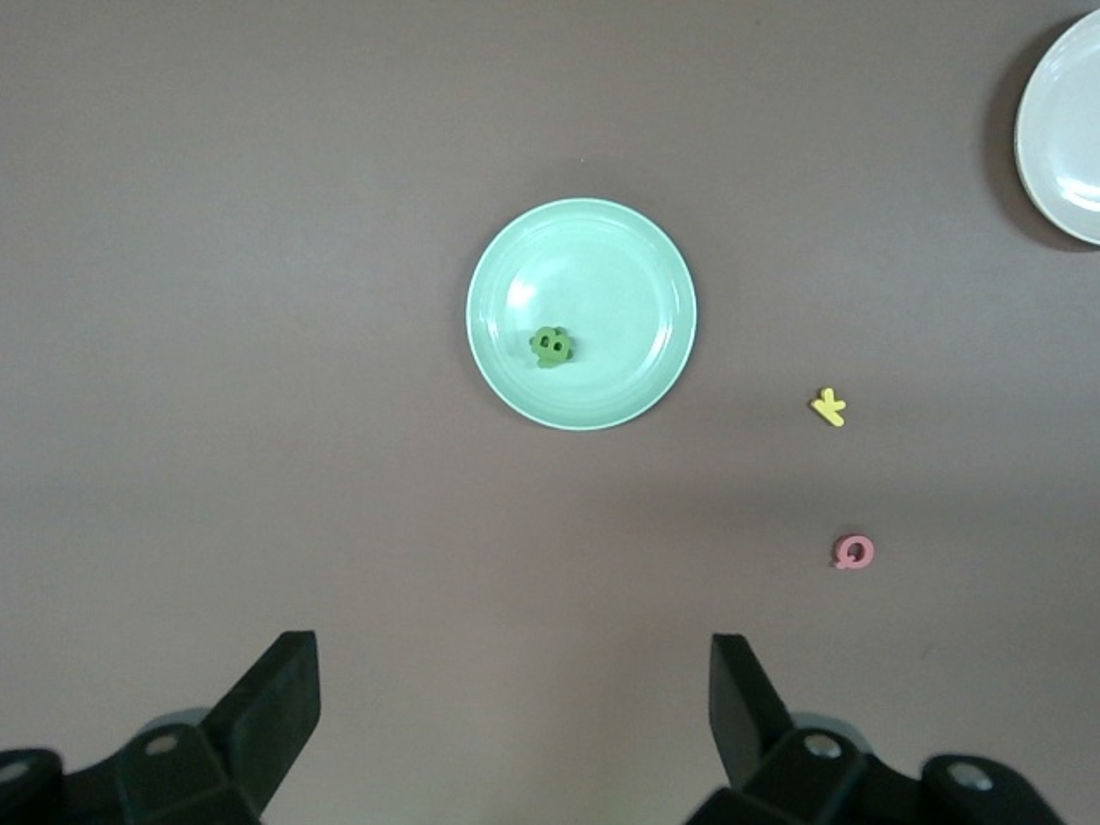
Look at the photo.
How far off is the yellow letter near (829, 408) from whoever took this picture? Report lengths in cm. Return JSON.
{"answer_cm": 61}
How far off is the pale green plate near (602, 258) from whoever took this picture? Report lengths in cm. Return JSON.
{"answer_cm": 59}
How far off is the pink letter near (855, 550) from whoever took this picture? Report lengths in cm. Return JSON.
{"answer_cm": 63}
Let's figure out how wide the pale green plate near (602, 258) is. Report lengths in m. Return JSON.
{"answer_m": 0.20}
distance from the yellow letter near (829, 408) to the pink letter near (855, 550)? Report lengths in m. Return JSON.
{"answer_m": 0.14}
